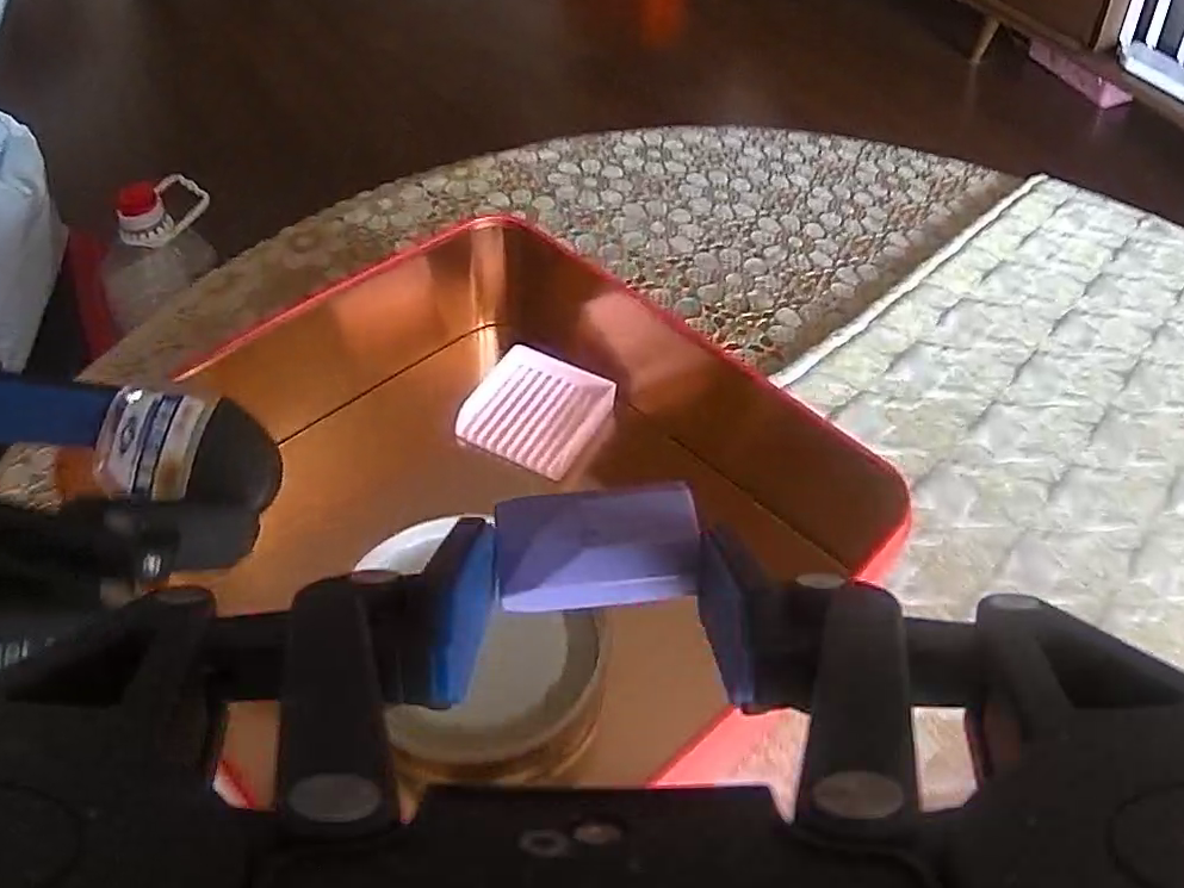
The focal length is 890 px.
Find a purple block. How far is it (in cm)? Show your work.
Pixel: (602, 545)
Edges: (593, 491), (603, 607)
Size in pixels = sqrt((603 - 593)^2 + (607 - 491)^2) = 116 px
Physical size: about 1.9 cm
Distance from the camera = focal length * physical size / size in pixels = 890 * 1.9 / 116 = 14.6 cm
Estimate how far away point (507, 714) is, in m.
0.214
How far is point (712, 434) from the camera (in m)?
0.290
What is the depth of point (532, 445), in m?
0.302
